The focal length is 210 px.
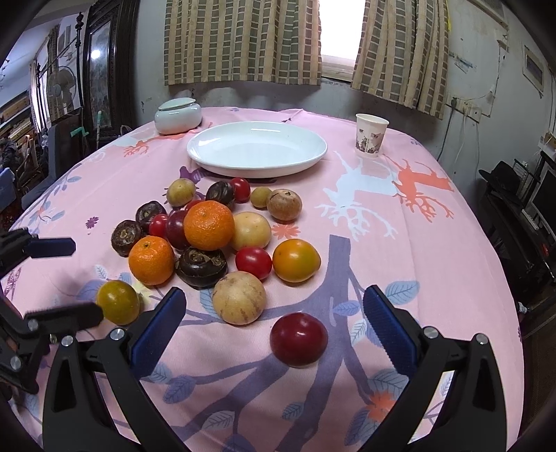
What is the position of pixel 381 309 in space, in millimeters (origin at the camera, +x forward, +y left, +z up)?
(86, -50, -39)

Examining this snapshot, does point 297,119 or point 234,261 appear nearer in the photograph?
point 234,261

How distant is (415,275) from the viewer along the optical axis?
0.609 feet

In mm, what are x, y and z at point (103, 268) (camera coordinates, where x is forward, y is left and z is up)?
(179, 193, -46)

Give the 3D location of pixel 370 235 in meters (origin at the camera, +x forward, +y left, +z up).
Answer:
(0.231, -0.111, -0.010)

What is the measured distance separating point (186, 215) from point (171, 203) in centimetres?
8.8

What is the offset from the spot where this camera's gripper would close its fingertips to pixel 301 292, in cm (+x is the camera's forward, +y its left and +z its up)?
(5.3, -2.2, -2.1)

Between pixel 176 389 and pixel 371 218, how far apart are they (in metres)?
0.274

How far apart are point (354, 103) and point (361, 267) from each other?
3.306 ft

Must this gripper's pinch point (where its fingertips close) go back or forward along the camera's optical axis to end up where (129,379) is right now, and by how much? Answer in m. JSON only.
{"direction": "back", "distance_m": 0.089}

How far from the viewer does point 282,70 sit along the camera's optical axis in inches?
31.94

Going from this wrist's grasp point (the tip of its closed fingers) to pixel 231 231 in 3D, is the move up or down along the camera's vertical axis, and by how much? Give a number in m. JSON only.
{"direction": "up", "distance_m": 0.033}

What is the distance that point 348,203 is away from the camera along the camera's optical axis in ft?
0.915

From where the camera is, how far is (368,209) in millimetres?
268

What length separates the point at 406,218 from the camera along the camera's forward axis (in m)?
0.253

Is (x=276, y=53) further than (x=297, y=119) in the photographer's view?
Yes

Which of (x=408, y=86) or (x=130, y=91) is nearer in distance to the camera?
(x=408, y=86)

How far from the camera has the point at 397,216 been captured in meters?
0.256

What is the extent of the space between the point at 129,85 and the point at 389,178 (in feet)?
5.374

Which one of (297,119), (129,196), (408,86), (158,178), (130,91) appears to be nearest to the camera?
(129,196)

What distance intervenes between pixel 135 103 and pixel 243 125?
1.391 meters

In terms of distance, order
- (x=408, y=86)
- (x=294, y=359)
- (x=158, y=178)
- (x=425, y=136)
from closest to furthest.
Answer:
(x=294, y=359)
(x=158, y=178)
(x=408, y=86)
(x=425, y=136)

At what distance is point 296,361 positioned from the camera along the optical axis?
0.392 feet

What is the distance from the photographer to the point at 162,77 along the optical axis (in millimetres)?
1013

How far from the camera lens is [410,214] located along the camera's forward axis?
257mm

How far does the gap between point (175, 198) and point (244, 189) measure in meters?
0.088

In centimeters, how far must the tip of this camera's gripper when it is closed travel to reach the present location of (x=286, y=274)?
4.6
